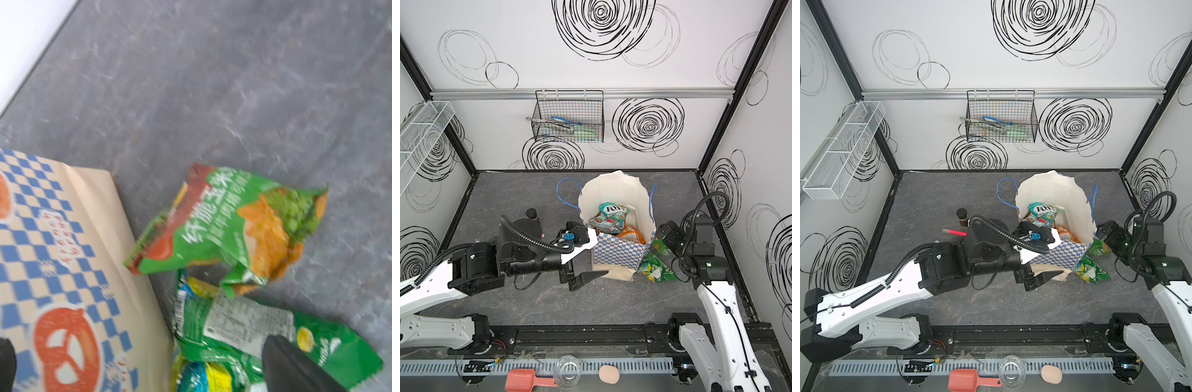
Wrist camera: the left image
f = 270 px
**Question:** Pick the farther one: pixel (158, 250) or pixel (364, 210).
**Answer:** That would be pixel (364, 210).

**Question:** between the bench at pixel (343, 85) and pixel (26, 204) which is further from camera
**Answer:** the bench at pixel (343, 85)

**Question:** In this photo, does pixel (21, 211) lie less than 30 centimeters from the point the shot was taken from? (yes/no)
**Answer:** yes

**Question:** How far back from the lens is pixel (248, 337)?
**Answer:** About 21.2 centimeters from the camera.

